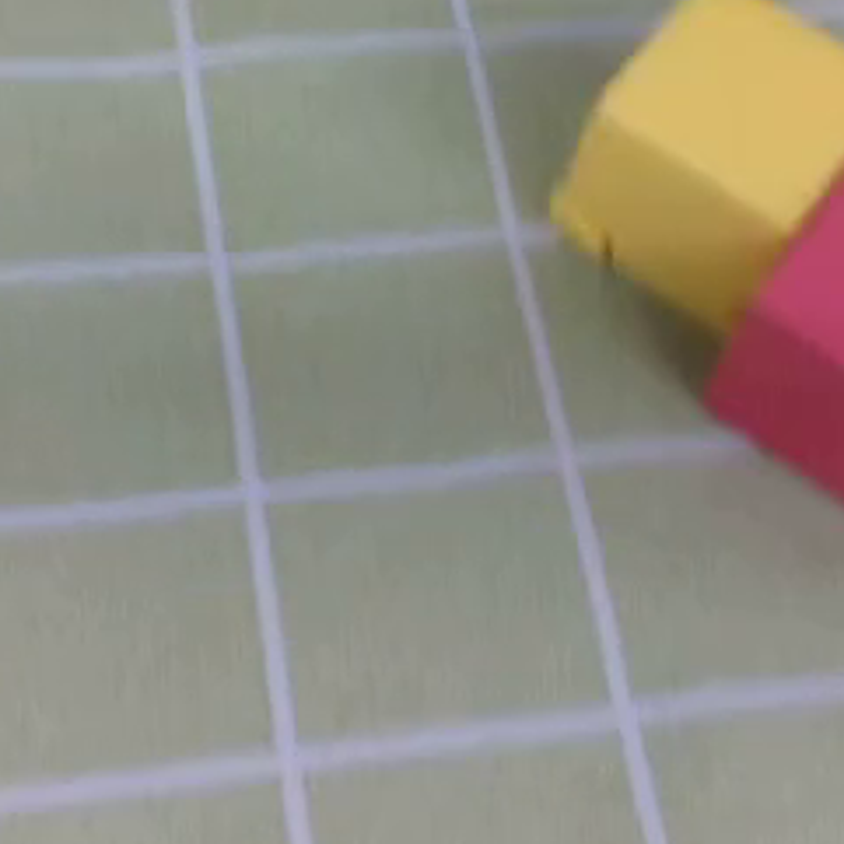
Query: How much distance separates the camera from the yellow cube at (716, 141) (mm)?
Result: 316 mm.
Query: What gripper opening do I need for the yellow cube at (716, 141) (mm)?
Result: 49 mm.
